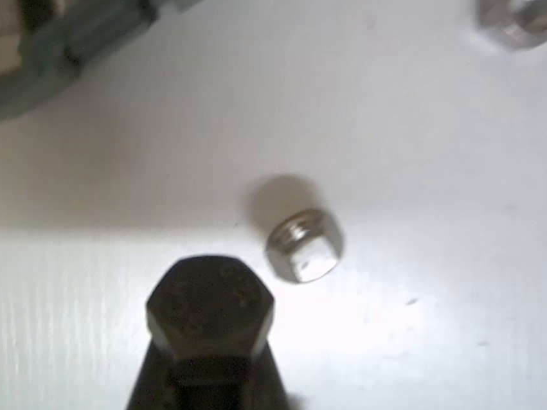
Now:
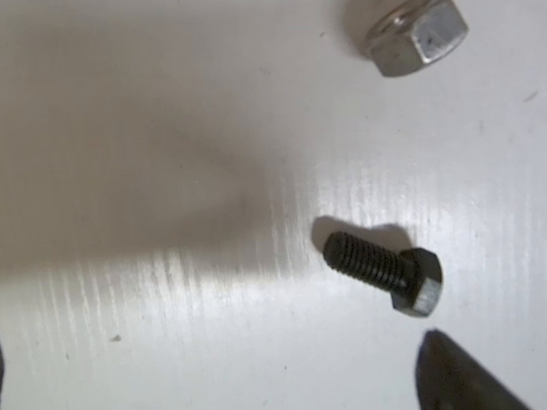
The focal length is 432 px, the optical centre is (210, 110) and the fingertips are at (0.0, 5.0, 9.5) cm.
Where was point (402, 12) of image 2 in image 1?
[301, 220]
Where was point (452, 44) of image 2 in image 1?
[324, 271]
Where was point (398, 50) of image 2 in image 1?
[282, 265]
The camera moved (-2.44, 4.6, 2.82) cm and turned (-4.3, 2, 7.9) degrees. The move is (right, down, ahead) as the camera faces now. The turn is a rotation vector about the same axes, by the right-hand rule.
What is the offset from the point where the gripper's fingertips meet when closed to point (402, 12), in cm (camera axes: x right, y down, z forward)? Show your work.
Match in image 1: (301, 220)
Lens distortion: small
Corrected for the turn = (301, 220) rotated by (4.3, -2, -7.9) degrees = (296, 173)
Parallax in y = 173 − 12 = 161 px
Pixels from centre = 173 − 110 = 63 px
Depth = (focal length × move down − pixels from centre × move ahead) / parallax = (432 × 4.6 − 63 × 2.82) / 161 = (1987.2 − 177.66) / 161 = 1809.54 / 161 = 11.2 cm
Right of the camera = (x − centre x) × depth / focal length = (402 − 210) × 11.2 / 432 = 5.0 cm
Down from the camera = (y − centre y) × depth / focal length = (12 − 110) × 11.2 / 432 = -2.5 cm
From the fingertips = (right, down, depth) − fingertips = (5.0, -2.5, 11.2) − (0.0, 5.0, 9.5) = (5.0, -7.5, 1.7) cm
Would closing now pinch that exact spot? no
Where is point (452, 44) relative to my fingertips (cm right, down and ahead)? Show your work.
Match in image 1: (324, 271)
Lens distortion: small, but non-square pixels can throw off triangulation
Depth ≈ 10.6 cm
Right of the camera = (x − centre x) × depth / focal length = (452 − 210) × 10.6 / 432 = 5.9 cm
Down from the camera = (y − centre y) × depth / focal length = (44 − 110) × 10.6 / 432 = -1.6 cm
From the fingertips = (right, down, depth) − fingertips = (5.9, -1.6, 10.6) − (0.0, 5.0, 9.5) = (5.9, -6.6, 1.1) cm
Would closing now pinch that exact spot? no
